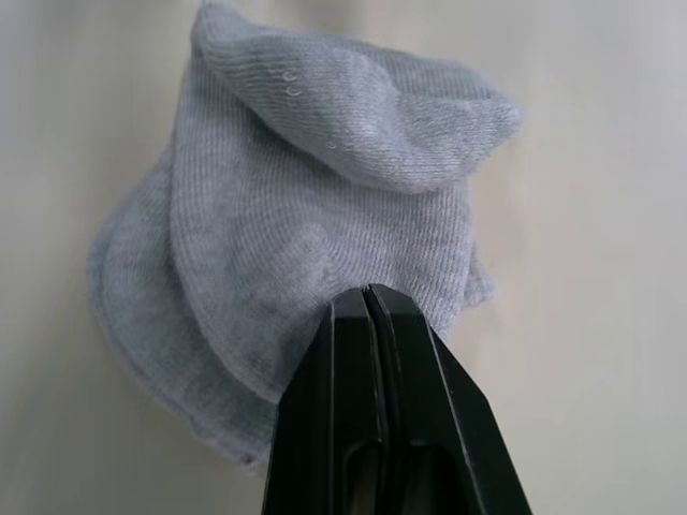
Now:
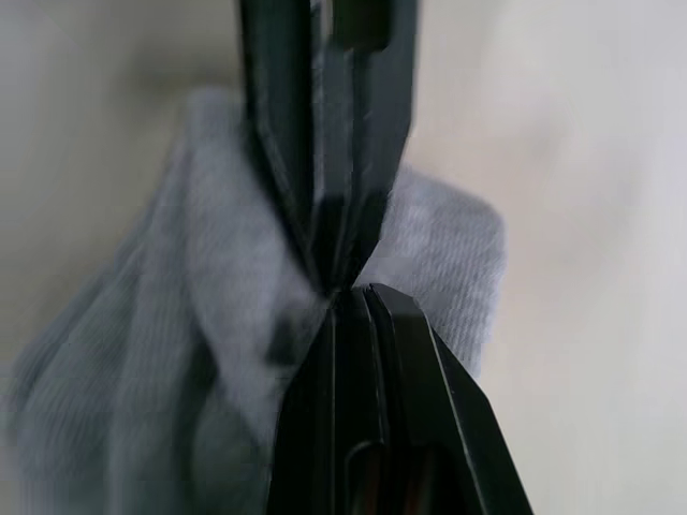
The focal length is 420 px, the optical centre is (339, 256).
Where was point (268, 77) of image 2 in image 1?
moved
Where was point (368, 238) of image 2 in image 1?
moved
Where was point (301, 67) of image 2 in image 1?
moved
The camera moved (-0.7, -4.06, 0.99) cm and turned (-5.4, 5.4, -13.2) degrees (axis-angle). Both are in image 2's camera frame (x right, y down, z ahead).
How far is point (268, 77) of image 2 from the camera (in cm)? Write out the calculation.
Same point in image 1: it moved, so can't triangulate
Depth ≈ 6.4 cm
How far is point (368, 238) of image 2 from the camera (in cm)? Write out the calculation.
Same point in image 1: it moved, so can't triangulate
Depth ≈ 8.4 cm
